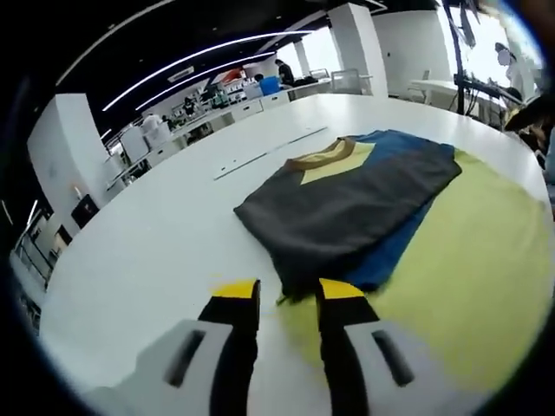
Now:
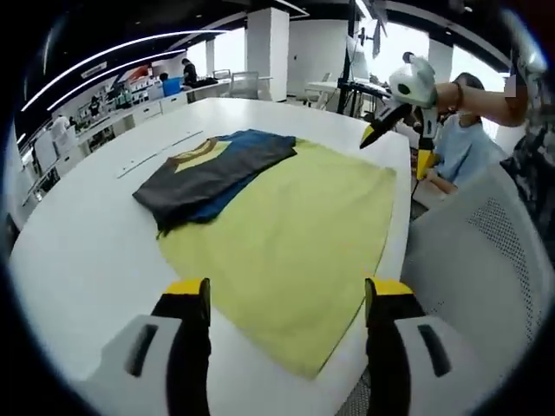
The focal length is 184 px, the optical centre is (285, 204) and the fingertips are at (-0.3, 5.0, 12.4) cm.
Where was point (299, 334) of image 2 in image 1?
out of view
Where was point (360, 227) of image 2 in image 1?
out of view
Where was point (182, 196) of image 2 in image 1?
[325, 232]
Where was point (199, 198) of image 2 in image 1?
[359, 243]
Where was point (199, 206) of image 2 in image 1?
[361, 256]
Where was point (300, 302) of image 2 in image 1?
out of view
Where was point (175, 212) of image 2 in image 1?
[324, 269]
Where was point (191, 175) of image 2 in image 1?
[330, 192]
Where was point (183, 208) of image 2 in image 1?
[338, 262]
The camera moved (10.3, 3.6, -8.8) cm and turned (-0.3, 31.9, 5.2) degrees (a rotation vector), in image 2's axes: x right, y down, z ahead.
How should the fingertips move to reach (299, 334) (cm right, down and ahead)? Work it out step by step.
In image 1: out of view, so can't triangulate
Depth ~ 13.2 cm
Right of the camera ~ 1.2 cm
Down from the camera ~ 11.6 cm
From the fingertips = (right, down, depth) - fingertips = (1.2, 11.6, 13.2) - (-0.3, 5.0, 12.4) = (1.5, 6.6, 0.8) cm
Between the fingers? no
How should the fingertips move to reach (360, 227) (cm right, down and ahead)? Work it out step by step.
In image 1: out of view, so can't triangulate
Depth ~ 22.7 cm
Right of the camera ~ 9.8 cm
Down from the camera ~ 3.0 cm
From the fingertips = (right, down, depth) - fingertips = (9.8, 3.0, 22.7) - (-0.3, 5.0, 12.4) = (10.1, -2.0, 10.3) cm
Between the fingers? no
